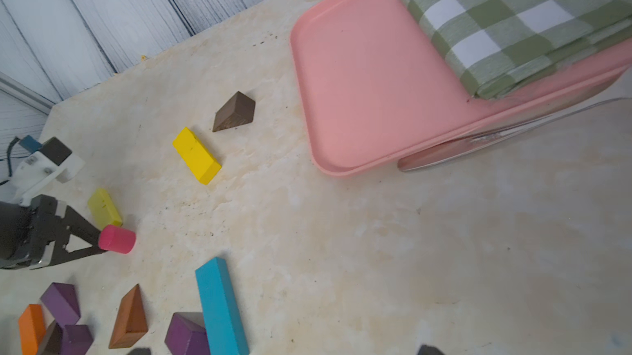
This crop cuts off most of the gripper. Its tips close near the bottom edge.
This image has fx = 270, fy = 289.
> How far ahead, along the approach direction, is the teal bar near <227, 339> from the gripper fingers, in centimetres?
roughly 9.8 centimetres
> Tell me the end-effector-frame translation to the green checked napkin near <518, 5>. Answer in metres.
right 0.175 metres, up 0.116 metres and forward 0.186 metres
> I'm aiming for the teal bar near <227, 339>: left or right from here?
left
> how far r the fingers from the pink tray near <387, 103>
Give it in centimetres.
roughly 22.4 centimetres
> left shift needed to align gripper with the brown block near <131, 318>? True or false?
true
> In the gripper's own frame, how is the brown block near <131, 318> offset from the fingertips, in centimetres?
left 17.1 centimetres, down 15.8 centimetres and forward 15.0 centimetres
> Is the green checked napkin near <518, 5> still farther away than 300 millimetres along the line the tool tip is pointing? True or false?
false
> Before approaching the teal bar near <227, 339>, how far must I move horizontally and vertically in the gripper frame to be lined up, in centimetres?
left 5.2 centimetres and down 12.0 centimetres
